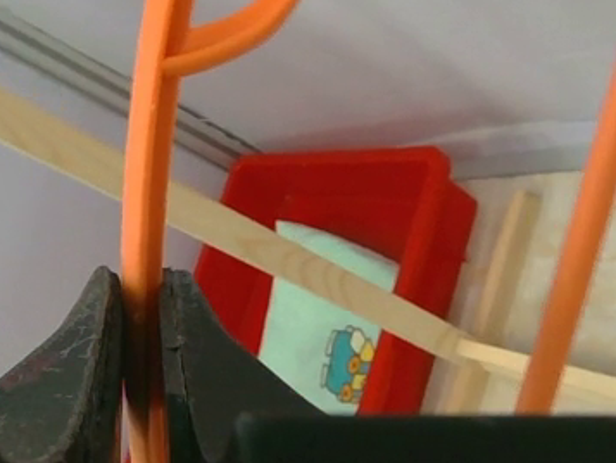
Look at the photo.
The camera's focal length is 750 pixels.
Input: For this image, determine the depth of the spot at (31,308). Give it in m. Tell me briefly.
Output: Depth: 0.712 meters.
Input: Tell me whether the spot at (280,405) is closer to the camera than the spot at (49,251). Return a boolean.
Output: True
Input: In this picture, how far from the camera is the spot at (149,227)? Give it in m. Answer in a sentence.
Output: It's 0.125 meters away.
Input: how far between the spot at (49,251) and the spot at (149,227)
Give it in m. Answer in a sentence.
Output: I'd say 0.643 meters.
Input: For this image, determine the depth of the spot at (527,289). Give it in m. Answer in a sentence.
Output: The depth is 0.621 meters.
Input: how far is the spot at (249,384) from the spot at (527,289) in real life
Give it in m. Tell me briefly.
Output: Around 0.559 meters, point to point.
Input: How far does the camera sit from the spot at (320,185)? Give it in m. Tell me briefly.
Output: Roughly 0.776 meters from the viewpoint.
